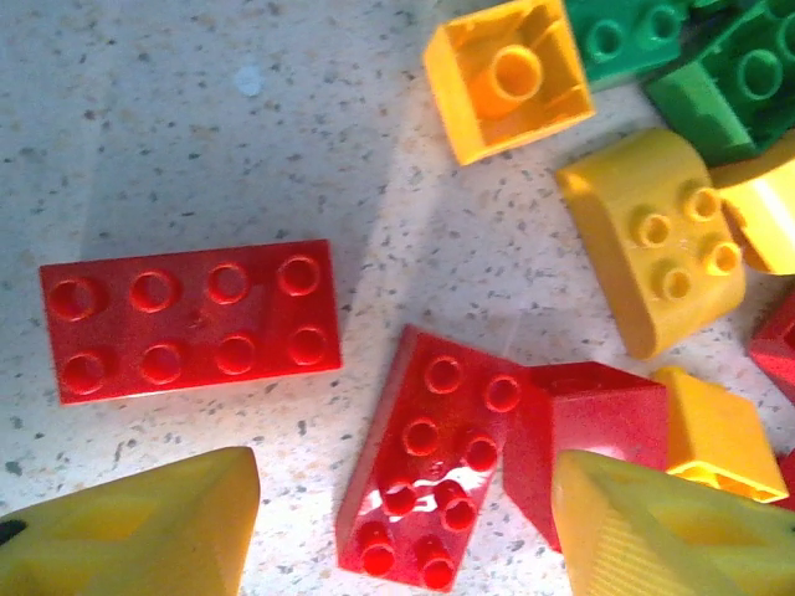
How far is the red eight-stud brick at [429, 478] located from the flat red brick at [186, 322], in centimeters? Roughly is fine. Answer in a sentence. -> The vector from the red eight-stud brick at [429, 478] to the flat red brick at [186, 322] has a length of 7 cm.
